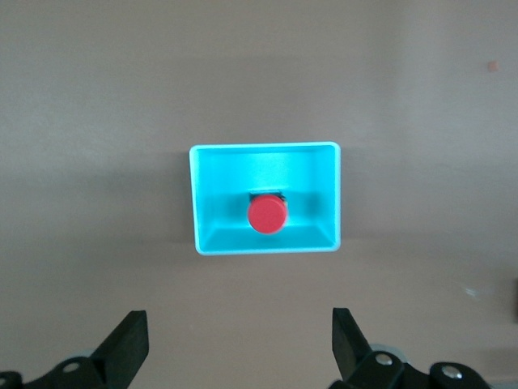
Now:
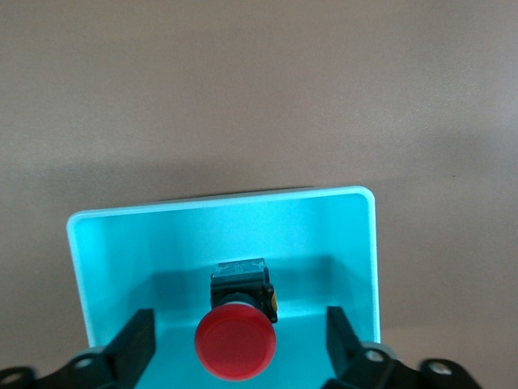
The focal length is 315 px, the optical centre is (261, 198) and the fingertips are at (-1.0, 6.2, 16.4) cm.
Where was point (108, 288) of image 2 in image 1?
[201, 191]
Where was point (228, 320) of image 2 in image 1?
[264, 201]
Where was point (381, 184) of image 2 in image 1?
[348, 149]
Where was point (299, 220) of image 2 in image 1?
[300, 168]
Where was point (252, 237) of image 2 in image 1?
[273, 176]
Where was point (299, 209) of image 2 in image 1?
[300, 161]
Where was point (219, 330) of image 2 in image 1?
[259, 205]
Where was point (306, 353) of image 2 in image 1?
[300, 239]
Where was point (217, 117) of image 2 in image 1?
[258, 105]
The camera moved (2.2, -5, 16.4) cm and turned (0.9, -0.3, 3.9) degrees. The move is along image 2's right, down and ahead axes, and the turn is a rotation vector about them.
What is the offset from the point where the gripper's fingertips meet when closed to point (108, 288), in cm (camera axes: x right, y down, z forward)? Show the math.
Match in image 1: (201, 191)
Lens distortion: small
Corrected for the turn = (201, 191) rotated by (-0.9, 0.3, -3.9) degrees = (203, 200)
Shift in x = 203 - 108 = 95 px
Pixels from centre = 203 - 261 = -58 px
Depth = (focal length * move right - pixels from centre * move ahead) / shift = (315 * 2.2 - (-58) * 16.4) / 95 = (693 - (-951.2)) / 95 = 1644.2 / 95 = 17.3 cm
Right of the camera = (x - centre x) * depth / focal length = (108 - 261) * 17.3 / 315 = -8.4 cm
Down from the camera = (y - centre y) * depth / focal length = (288 - 198) * 17.3 / 315 = 4.9 cm
Offset = (right, down, depth) - fingertips = (-8.4, 4.9, 17.3) - (-1.0, 6.2, 16.4) = (-7.4, -1.3, 0.9) cm
Between the fingers? no
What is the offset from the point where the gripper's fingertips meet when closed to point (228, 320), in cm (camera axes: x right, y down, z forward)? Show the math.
Match in image 1: (264, 201)
Lens distortion: small
Corrected for the turn = (264, 201) rotated by (-0.9, 0.3, -3.9) degrees = (266, 206)
Shift in y = 206 - 320 = -114 px
Pixels from centre = 206 - 198 = 8 px
Depth = (focal length * move down - pixels from centre * move ahead) / shift = (315 * (-5) - 8 * 16.4) / (-114) = (-1575 - 131.2) / (-114) = -1706.2 / (-114) = 15.0 cm
Right of the camera = (x - centre x) * depth / focal length = (228 - 261) * 15.0 / 315 = -1.6 cm
Down from the camera = (y - centre y) * depth / focal length = (320 - 198) * 15.0 / 315 = 5.8 cm
Offset = (right, down, depth) - fingertips = (-1.6, 5.8, 15.0) - (-1.0, 6.2, 16.4) = (-0.6, -0.4, -1.4) cm
Between the fingers? yes
